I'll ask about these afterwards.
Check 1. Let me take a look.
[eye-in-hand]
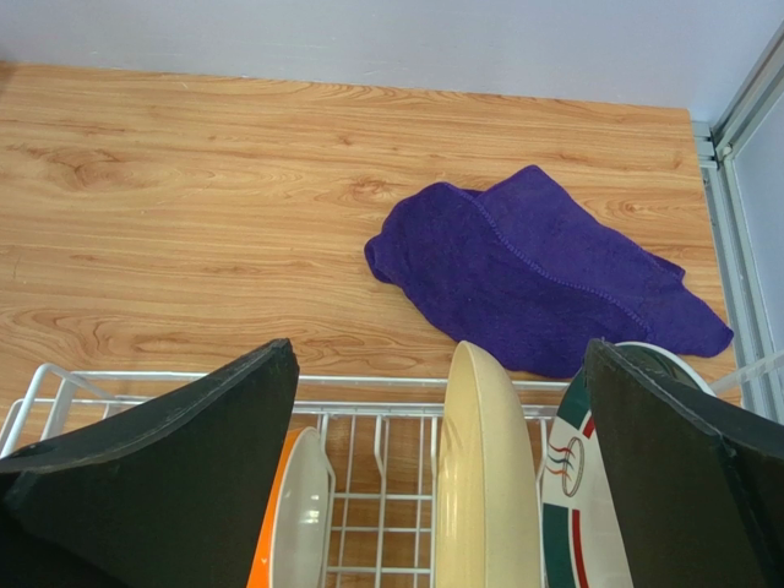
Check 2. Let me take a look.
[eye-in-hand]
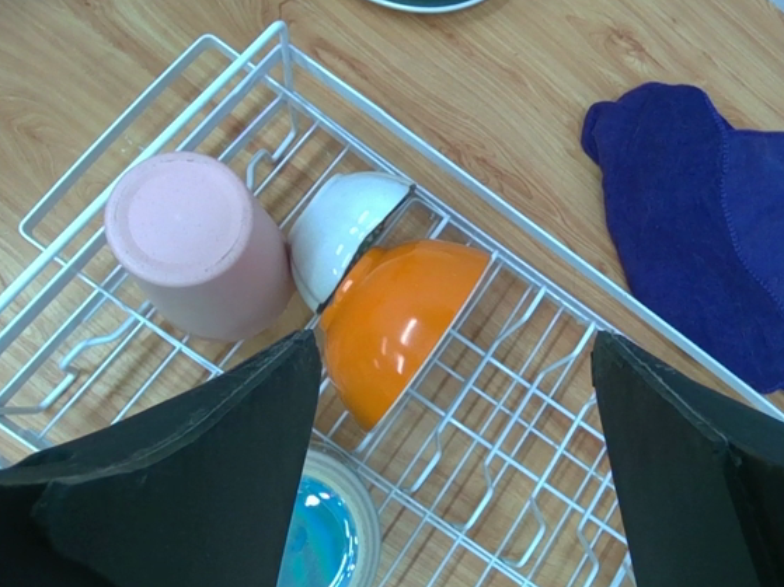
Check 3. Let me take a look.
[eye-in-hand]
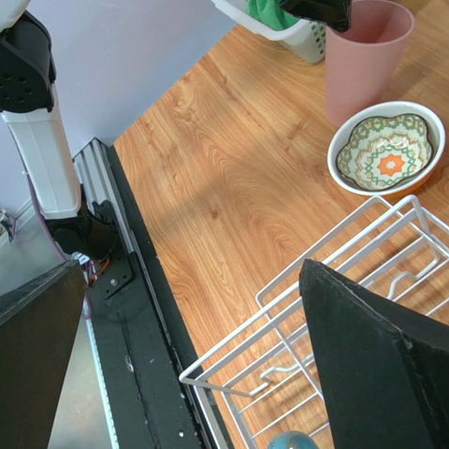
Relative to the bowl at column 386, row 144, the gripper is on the left.
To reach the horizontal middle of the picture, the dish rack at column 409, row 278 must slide left.
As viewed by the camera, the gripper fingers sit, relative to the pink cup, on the left.
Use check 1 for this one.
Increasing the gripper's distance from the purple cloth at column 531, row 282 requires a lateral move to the left.
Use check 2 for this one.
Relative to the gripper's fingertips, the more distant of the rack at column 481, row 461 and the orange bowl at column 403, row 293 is the rack.
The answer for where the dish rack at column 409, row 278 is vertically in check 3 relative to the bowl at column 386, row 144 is down.
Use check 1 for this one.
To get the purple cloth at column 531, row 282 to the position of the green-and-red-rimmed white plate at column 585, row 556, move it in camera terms 0.7 centimetres to the right, 17.7 centimetres down and 16.9 centimetres back.
